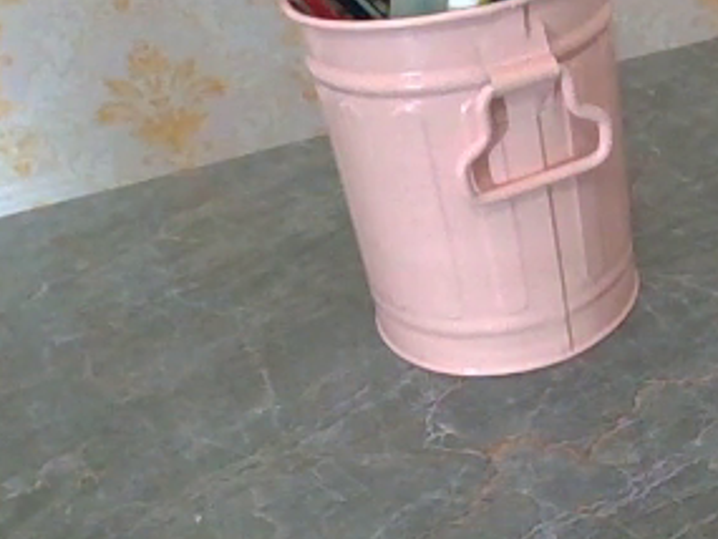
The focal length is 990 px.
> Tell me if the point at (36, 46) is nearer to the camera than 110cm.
Yep.
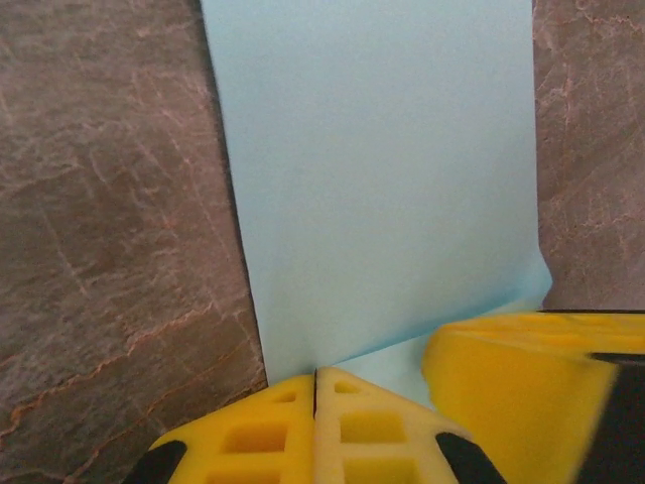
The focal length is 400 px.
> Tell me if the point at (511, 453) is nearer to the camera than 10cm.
Yep.
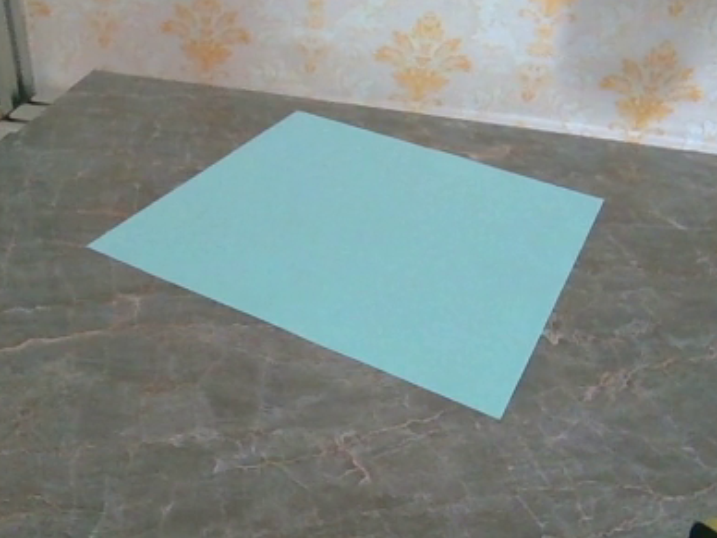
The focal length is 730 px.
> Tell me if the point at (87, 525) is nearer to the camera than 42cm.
Yep.
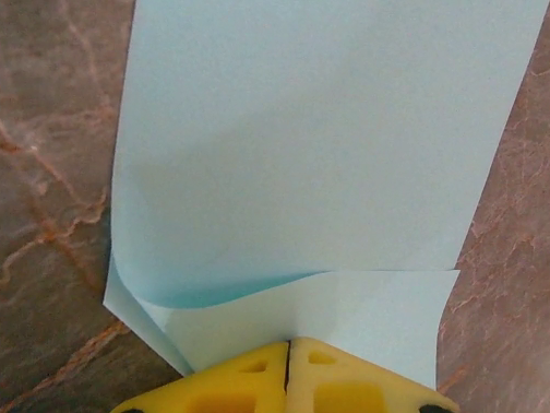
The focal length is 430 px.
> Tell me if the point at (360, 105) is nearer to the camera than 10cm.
Yep.
